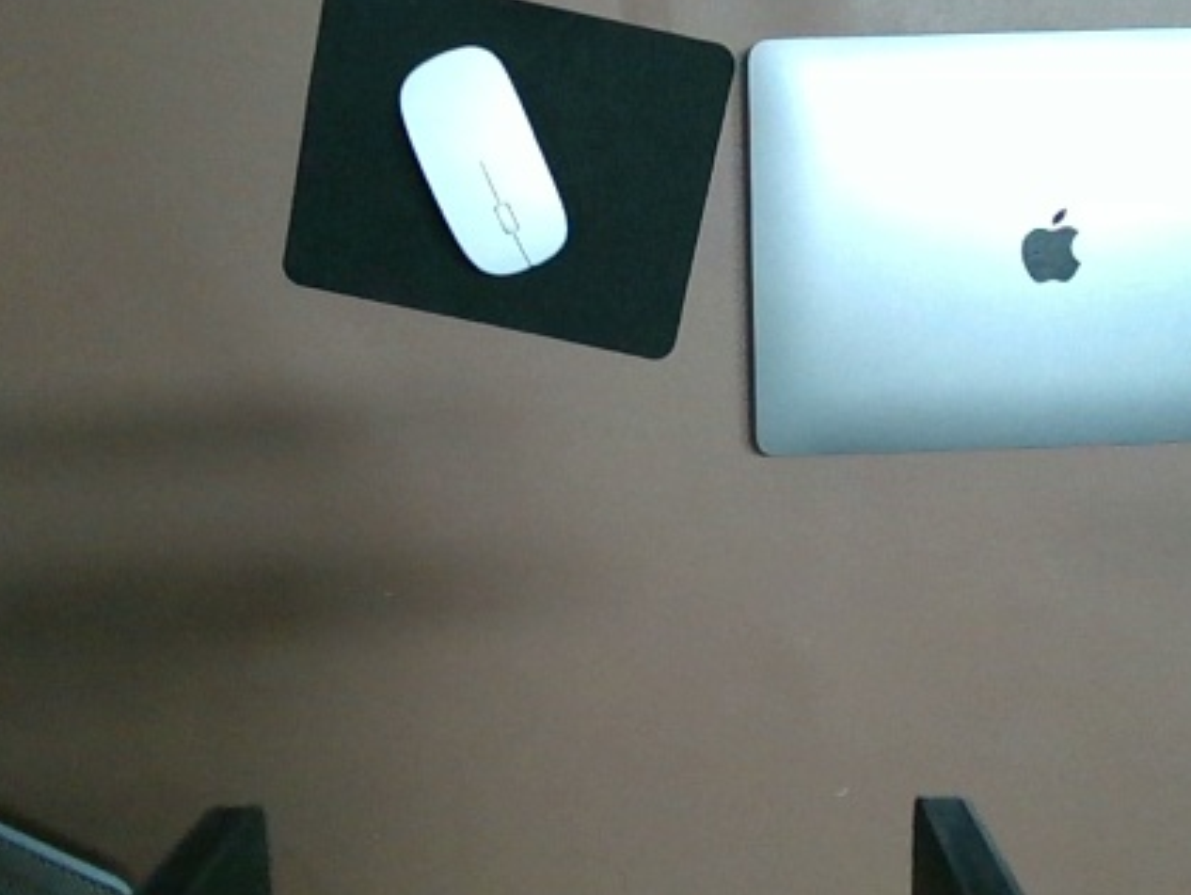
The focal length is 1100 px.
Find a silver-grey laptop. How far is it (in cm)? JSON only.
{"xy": [1031, 238], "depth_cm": 55.5}
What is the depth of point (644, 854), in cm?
62.8
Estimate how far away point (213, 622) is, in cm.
60.0
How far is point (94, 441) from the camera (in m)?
0.581
